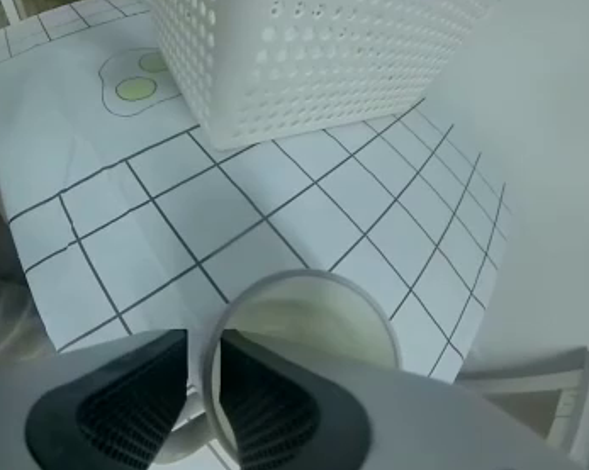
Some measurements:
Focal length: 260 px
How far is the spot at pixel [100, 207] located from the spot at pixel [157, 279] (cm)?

7.8

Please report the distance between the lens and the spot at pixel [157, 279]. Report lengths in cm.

16.8

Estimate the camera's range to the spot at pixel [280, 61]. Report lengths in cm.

15.5

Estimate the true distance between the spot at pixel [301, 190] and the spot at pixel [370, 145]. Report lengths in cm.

12.4

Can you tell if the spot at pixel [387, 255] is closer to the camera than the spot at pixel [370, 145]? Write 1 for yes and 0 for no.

1

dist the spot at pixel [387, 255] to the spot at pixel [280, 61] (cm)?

19.3

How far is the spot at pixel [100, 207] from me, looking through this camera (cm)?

16.3

